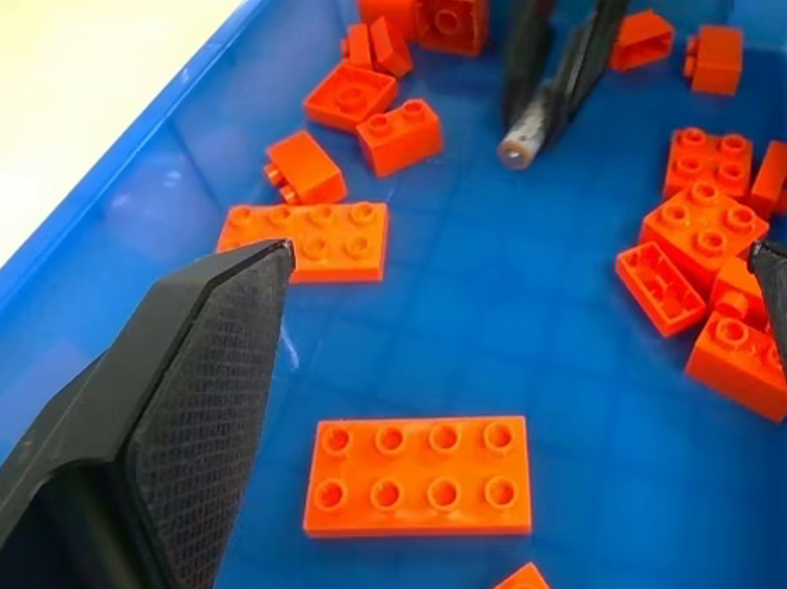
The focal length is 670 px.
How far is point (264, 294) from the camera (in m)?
0.091
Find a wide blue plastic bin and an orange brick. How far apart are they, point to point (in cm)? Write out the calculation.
Wide blue plastic bin: pixel (679, 503), depth ≈ 18.4 cm
Orange brick: pixel (430, 476), depth ≈ 18.3 cm
Offset in the image plane ≈ 6.9 cm
Depth offset = 18.4 − 18.3 = 0.1 cm
Straight-line distance = √(offset in the image plane² + depth offset²) = √(6.9² + 0.1²) = 6.9 cm
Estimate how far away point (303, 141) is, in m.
0.269
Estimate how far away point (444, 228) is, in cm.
25.5
